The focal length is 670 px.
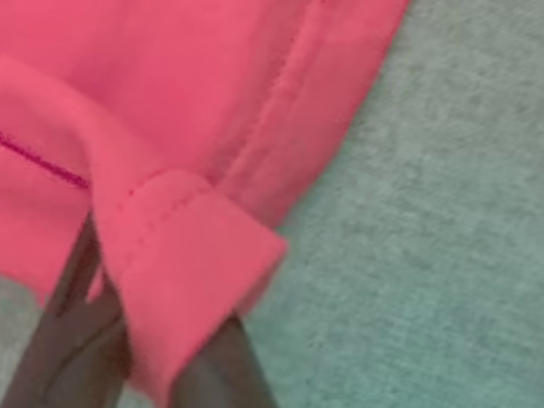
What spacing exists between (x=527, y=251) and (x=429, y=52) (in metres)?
0.039

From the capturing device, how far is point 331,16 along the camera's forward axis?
12.7cm

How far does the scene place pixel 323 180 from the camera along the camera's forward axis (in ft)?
0.429

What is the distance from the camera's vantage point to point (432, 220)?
5.10 inches

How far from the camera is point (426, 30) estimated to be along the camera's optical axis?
129 mm

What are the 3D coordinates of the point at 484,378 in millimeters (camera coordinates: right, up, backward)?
(37, -31, -130)

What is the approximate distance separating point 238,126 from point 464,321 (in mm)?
53

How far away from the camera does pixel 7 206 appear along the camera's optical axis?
11.4cm

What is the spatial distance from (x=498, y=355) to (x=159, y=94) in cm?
7.7

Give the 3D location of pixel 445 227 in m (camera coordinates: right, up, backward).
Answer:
(0.030, -0.004, -0.129)

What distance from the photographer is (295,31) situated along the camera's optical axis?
126mm

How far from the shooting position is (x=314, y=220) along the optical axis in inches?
5.15

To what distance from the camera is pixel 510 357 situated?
129 millimetres

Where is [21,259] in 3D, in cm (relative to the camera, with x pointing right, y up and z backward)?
(-4.6, -1.0, -11.8)

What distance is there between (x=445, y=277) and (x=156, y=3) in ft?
0.244

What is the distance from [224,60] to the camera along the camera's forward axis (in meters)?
0.125

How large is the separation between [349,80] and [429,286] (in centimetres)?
4.0
